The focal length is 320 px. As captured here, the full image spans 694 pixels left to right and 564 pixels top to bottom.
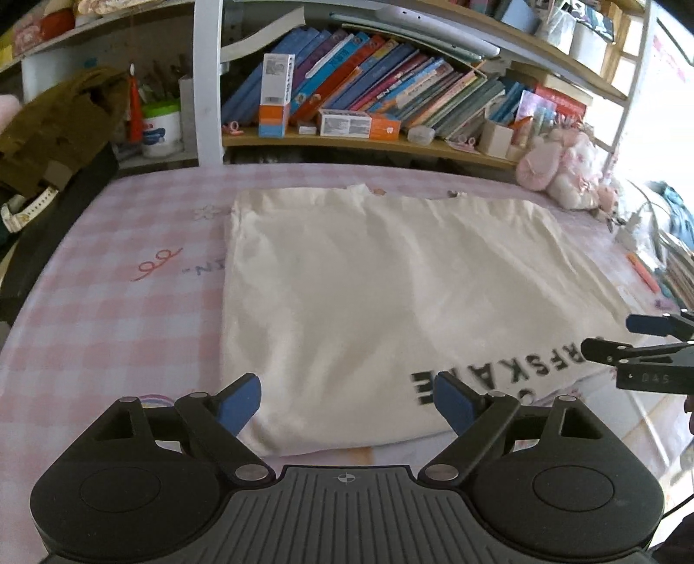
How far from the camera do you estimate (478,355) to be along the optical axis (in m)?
0.257

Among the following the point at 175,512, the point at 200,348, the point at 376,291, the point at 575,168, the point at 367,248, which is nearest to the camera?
the point at 175,512

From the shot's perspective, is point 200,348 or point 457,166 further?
point 457,166

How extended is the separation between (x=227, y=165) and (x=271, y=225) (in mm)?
218

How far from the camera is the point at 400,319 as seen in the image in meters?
0.277

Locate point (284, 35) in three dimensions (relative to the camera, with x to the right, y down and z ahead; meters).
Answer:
(-0.111, -0.458, 0.416)

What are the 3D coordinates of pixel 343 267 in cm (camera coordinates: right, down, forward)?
(-0.5, -3.0, 31.6)

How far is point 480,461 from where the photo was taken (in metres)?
0.063

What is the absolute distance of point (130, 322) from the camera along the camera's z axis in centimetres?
23.4

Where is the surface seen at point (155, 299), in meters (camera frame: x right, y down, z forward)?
(-0.175, 0.001, 0.256)

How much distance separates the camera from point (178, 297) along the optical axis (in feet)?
0.862

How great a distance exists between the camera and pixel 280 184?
0.436 metres

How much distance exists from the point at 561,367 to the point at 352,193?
313 millimetres

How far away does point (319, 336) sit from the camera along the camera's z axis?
252 millimetres

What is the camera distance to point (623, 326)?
0.311 m

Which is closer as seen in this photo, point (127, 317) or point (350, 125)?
point (127, 317)

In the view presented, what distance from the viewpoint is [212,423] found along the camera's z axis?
77 millimetres

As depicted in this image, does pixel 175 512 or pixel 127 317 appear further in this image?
pixel 127 317

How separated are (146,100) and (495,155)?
0.739 m

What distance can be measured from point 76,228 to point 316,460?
0.425 meters

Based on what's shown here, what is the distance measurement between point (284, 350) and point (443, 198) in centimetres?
37.0

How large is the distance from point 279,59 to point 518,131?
519mm

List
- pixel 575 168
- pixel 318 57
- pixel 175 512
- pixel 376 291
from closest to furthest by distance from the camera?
1. pixel 175 512
2. pixel 376 291
3. pixel 318 57
4. pixel 575 168
